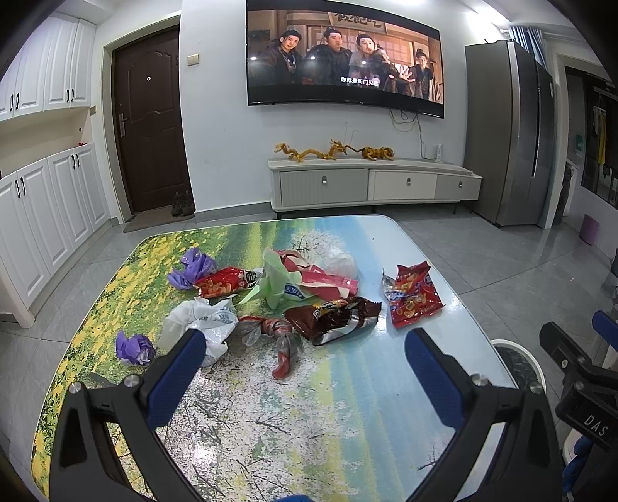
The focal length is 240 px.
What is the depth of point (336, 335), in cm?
23.6
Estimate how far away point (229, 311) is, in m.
0.232
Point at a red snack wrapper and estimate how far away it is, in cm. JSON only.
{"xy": [413, 297], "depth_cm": 27.1}
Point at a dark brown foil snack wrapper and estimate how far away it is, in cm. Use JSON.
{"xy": [323, 323], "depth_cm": 23.9}
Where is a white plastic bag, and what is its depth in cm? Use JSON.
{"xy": [215, 321], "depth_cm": 21.6}
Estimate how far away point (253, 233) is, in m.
0.462
